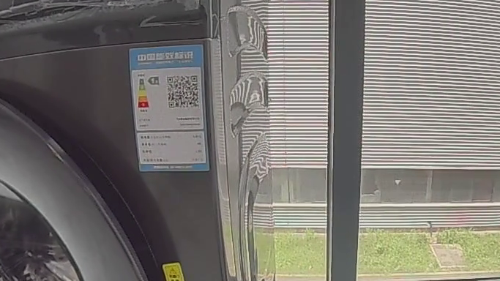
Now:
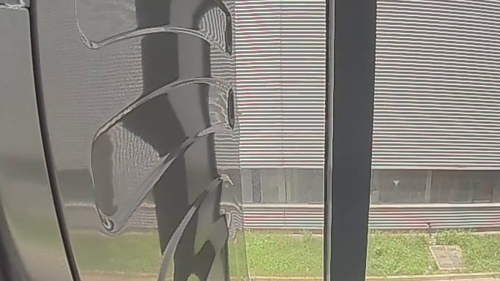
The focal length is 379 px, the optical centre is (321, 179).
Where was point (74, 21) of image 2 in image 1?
[228, 45]
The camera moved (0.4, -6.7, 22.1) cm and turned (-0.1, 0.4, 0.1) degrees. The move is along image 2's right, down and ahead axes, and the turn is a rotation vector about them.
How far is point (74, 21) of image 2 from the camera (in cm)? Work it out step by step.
In image 1: (228, 45)
Lens distortion: too large to triangulate
Depth ~ 12.4 cm
